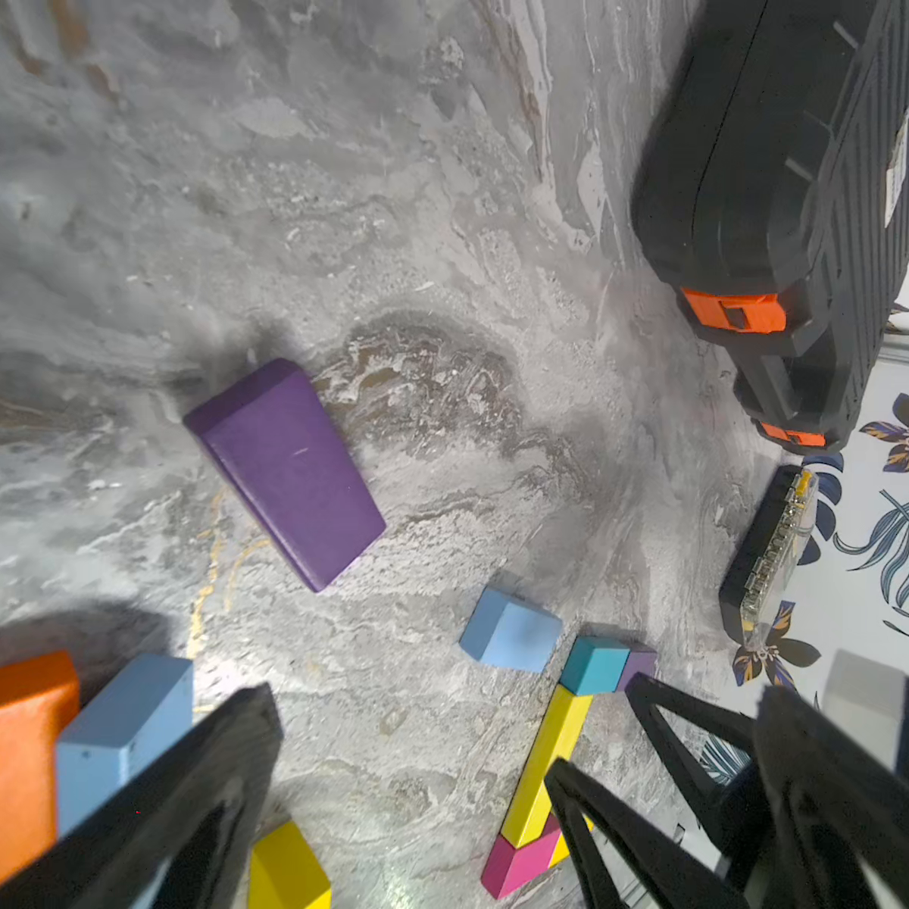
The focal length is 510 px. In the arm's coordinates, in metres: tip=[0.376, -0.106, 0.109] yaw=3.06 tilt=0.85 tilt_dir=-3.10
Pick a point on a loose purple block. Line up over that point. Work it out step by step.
Loose purple block: at (287, 472)
Going straight down, the gripper lands at: (301, 547)
Offset right in the image ≈ 0.000 m
Offset up in the image ≈ 0.022 m
Image right, in the arm's axes = (cos(yaw), sin(yaw)) = (cos(3.06), sin(3.06)) = (-0.997, 0.082)
Image up, in the arm's axes = (-sin(yaw), cos(yaw)) = (-0.082, -0.997)
Move = offset right · image right + offset up · image up = 0.000 · (-0.997, 0.082) + 0.022 · (-0.082, -0.997) = (-0.002, -0.022) m
Goal = tip + move = (0.376, -0.106) + (-0.002, -0.022) = (0.374, -0.128) m
Length of the move = √((-0.002)² + (-0.022)²) = 0.022 m
Lined up before the move (within 0.02 m)? 0.022 ≥ 0.02, so no
